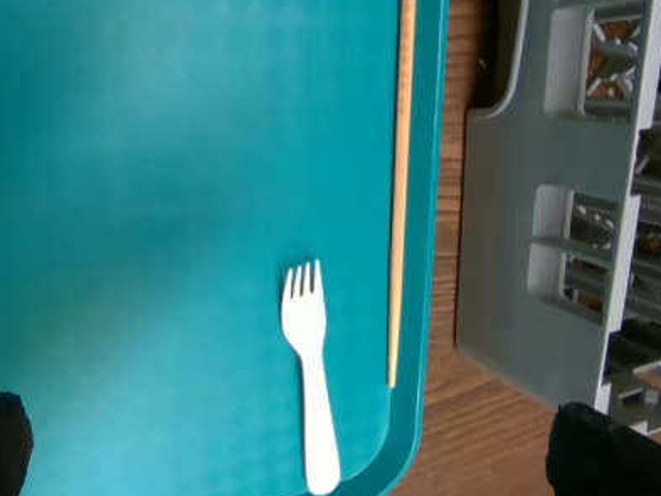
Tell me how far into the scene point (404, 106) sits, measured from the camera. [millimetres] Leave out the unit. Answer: 295
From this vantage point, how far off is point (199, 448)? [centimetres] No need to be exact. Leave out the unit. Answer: 31
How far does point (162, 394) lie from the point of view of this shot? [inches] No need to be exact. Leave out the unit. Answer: 11
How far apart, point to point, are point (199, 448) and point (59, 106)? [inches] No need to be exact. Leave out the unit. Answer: 8
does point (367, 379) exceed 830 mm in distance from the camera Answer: No.
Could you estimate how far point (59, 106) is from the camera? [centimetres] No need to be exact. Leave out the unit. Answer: 23
